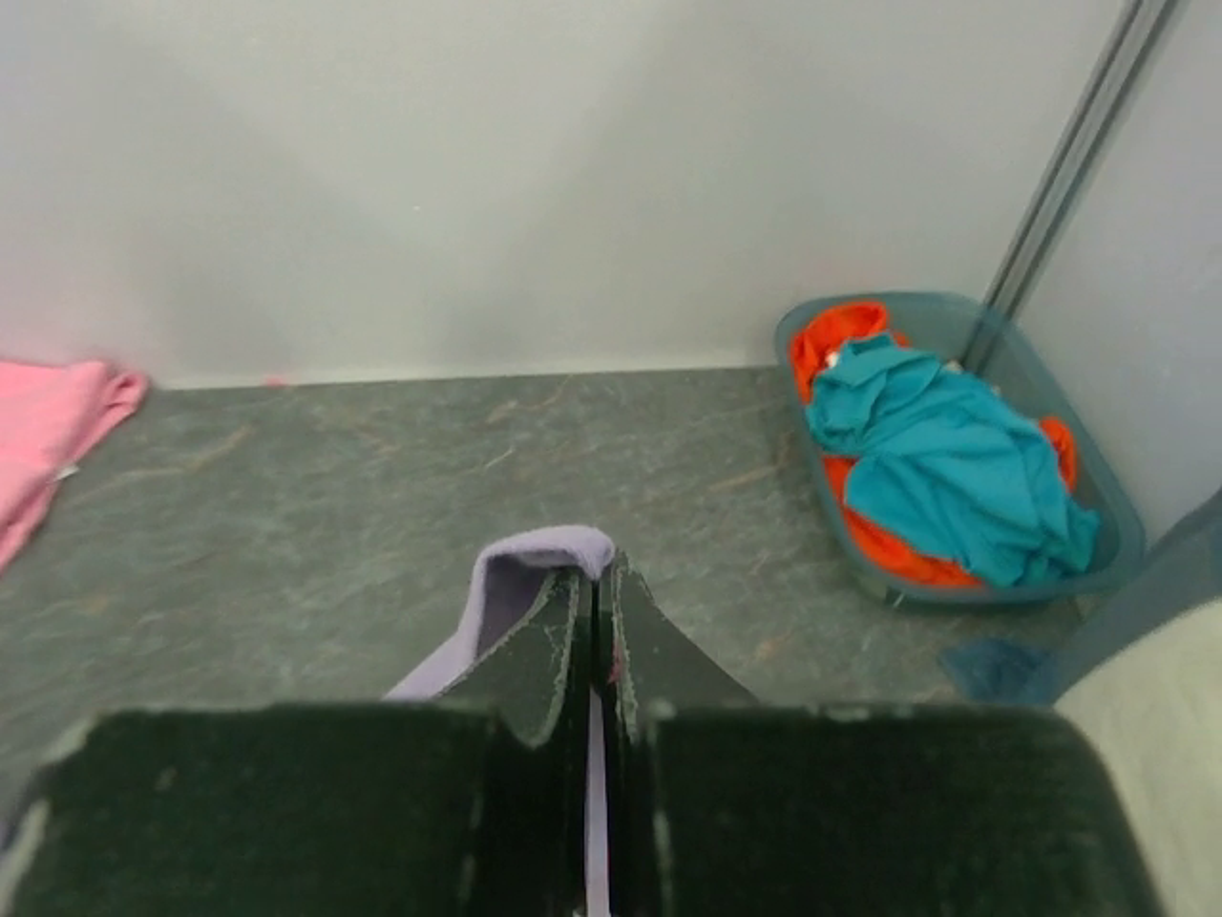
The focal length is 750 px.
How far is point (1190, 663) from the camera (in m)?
0.380
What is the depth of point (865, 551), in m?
0.583
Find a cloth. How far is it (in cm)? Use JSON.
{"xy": [957, 472], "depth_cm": 61.3}
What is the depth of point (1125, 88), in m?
0.598
